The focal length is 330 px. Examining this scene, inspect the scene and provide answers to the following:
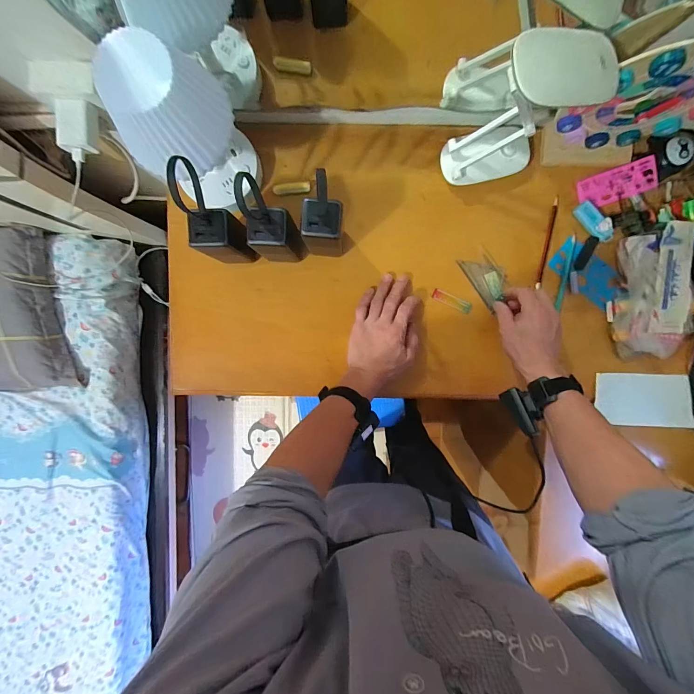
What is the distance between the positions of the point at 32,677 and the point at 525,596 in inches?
56.72

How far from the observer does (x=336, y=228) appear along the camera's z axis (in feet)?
1.393

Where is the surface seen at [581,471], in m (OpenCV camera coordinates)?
(0.265, 0.140, 0.371)

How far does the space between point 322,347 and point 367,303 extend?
0.108 meters

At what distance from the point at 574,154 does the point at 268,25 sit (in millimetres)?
535

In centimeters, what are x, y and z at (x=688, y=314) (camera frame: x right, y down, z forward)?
(56.0, -5.4, 54.1)

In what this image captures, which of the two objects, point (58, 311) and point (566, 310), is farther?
point (58, 311)

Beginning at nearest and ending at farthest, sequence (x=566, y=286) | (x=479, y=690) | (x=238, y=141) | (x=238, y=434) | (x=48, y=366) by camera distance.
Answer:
1. (x=479, y=690)
2. (x=238, y=141)
3. (x=566, y=286)
4. (x=48, y=366)
5. (x=238, y=434)

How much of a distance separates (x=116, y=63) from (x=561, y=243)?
2.084 ft

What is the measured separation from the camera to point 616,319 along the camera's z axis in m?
0.547

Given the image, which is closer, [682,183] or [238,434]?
[682,183]

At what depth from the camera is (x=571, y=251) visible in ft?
1.802

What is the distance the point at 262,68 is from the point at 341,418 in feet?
1.848

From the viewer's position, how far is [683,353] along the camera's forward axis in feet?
1.827

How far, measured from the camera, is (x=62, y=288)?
0.848 m

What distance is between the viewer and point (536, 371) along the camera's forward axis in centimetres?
45.8

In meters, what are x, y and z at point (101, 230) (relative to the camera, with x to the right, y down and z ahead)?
(-0.615, -0.293, 0.827)

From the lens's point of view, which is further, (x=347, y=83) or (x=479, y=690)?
(x=347, y=83)

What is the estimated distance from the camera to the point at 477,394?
0.589 m

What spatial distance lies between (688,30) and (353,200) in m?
0.426

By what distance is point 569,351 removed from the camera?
22.36 inches

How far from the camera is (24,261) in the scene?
0.802 m

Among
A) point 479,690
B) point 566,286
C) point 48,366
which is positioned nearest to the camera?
point 479,690
